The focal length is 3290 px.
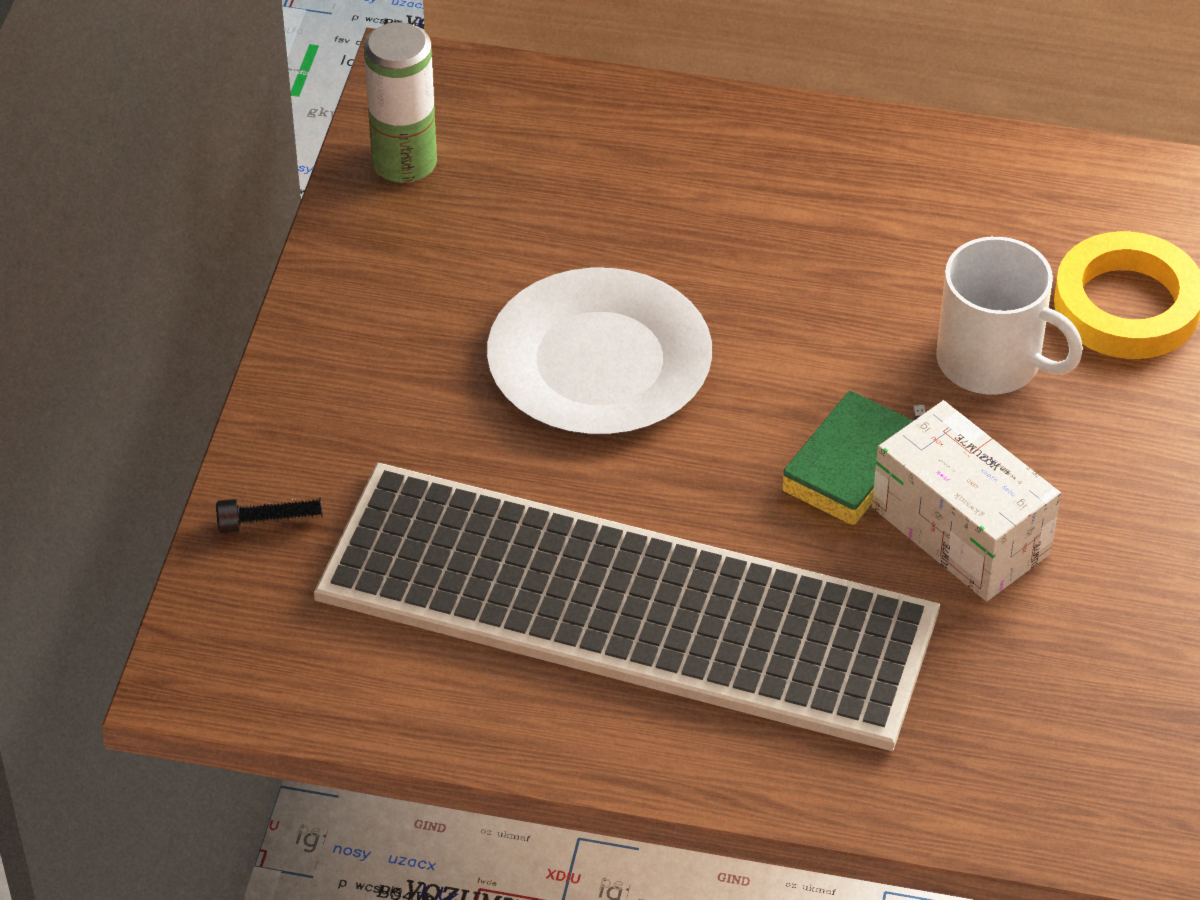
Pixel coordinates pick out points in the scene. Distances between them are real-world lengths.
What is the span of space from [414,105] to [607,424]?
32.0 cm

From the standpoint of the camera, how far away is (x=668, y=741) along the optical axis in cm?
231.4

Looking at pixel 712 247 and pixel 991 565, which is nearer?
pixel 991 565

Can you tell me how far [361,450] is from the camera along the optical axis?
249.0 centimetres

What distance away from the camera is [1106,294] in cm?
259.6

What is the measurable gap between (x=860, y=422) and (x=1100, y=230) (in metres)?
0.307

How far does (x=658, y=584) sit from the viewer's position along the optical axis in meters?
2.388

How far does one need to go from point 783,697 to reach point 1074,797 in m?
0.214

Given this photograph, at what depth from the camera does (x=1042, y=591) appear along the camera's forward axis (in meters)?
2.402

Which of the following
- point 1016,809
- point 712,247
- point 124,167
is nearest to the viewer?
point 1016,809

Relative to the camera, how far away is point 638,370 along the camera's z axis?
2538 mm

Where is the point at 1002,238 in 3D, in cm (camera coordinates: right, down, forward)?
(30.7, -16.1, 251.0)

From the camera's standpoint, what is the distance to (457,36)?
10.128 feet

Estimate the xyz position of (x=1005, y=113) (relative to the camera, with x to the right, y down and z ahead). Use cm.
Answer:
(37.2, -30.8, 301.7)

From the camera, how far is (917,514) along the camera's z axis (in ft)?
7.895

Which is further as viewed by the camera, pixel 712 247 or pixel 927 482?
pixel 712 247

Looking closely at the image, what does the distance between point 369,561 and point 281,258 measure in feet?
1.098

